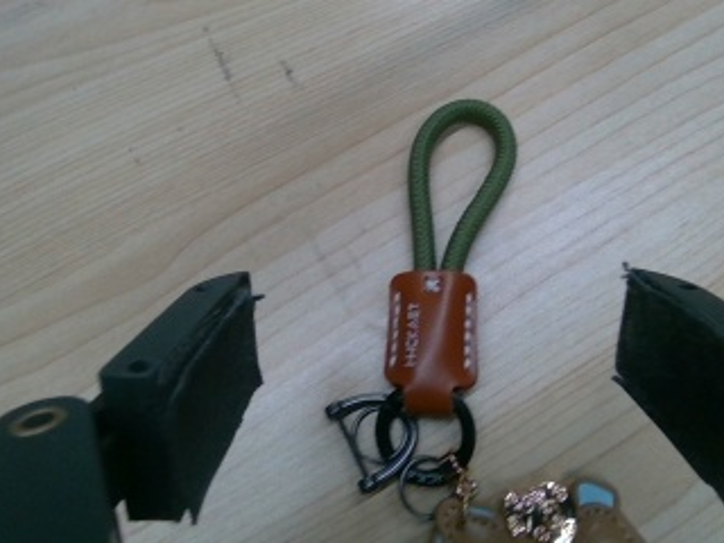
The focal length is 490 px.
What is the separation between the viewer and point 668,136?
0.521ft

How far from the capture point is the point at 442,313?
5.42 inches

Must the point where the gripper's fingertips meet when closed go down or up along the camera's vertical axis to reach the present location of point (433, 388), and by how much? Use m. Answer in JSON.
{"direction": "down", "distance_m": 0.024}

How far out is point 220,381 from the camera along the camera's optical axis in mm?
83

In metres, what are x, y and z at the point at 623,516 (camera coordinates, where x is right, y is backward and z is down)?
(0.068, -0.123, 0.064)

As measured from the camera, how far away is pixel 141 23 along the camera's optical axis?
203 millimetres

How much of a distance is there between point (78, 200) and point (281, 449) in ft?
0.38

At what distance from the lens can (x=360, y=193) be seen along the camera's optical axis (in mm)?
166

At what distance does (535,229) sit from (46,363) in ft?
0.53

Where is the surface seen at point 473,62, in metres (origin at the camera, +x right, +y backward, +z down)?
(0.041, -0.178, -0.077)

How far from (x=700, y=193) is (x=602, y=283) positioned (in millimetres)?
45

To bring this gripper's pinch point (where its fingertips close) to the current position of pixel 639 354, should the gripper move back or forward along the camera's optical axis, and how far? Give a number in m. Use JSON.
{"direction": "back", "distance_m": 0.024}

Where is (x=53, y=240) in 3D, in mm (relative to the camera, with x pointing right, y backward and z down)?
(-107, -175, -11)

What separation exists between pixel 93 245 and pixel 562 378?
0.519ft

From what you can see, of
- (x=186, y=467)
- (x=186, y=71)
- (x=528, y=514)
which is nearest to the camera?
(x=186, y=467)

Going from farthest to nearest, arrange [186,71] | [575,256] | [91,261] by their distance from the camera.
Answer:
[186,71], [91,261], [575,256]

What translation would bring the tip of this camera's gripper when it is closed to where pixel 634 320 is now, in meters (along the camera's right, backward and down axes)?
(0.036, 0.024, 0.002)

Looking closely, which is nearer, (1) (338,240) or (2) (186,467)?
(2) (186,467)

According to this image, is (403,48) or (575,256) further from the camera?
(403,48)

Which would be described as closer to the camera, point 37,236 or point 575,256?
point 575,256

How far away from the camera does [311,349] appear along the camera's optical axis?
5.94 inches

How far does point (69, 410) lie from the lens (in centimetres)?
6.7

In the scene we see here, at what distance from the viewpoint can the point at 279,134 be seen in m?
0.18

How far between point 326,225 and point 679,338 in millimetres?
110

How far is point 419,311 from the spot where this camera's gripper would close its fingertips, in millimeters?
27

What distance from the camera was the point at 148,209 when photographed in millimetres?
174

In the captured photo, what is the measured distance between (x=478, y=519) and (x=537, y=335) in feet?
0.17
